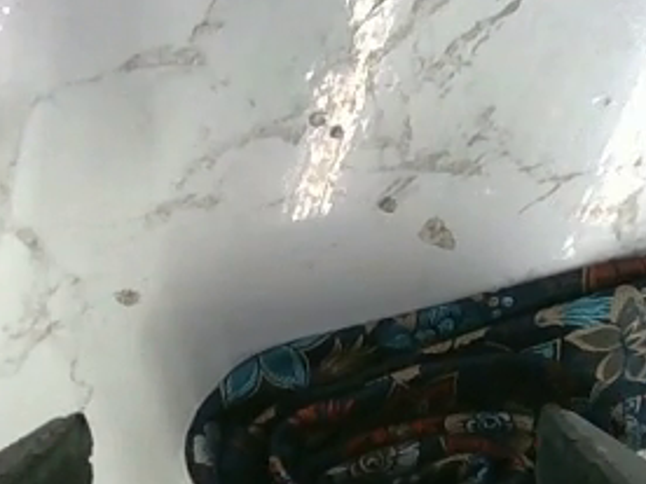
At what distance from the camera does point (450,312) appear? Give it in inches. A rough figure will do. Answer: 9 in.
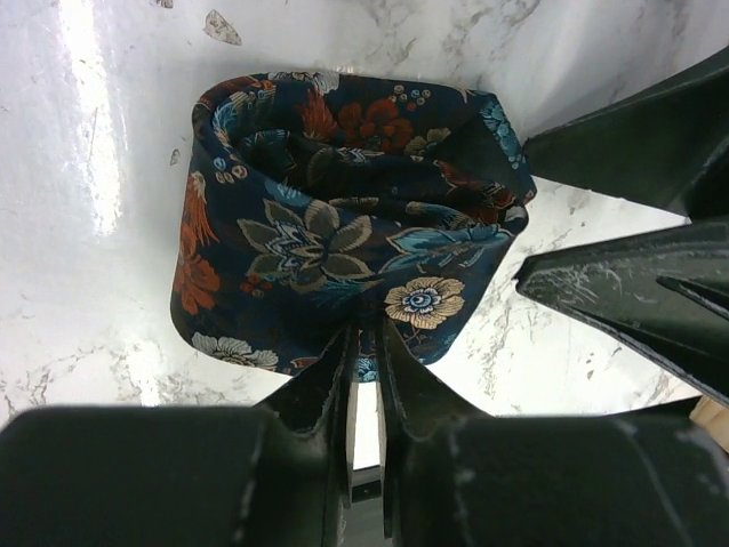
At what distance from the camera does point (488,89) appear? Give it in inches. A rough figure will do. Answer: 7 in.
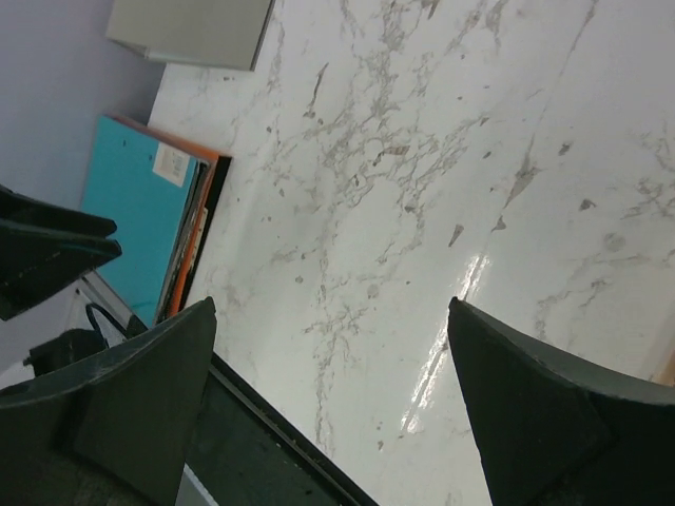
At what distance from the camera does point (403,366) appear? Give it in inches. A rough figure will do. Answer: 14 in.
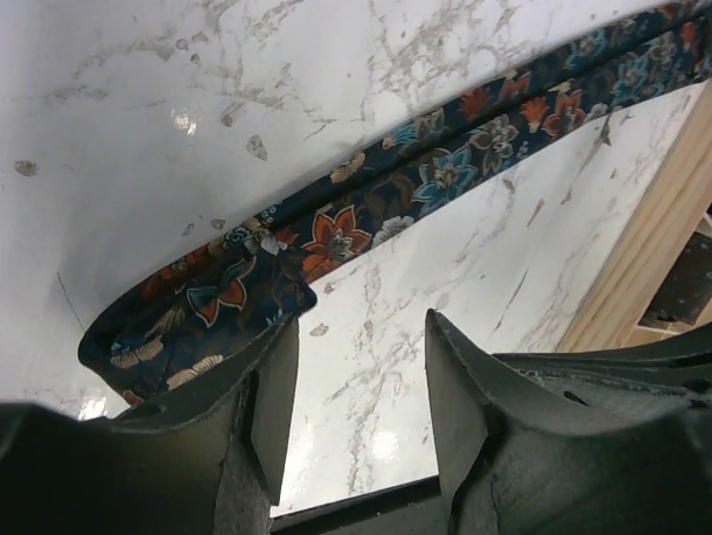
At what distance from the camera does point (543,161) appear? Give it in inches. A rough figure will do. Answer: 12 in.
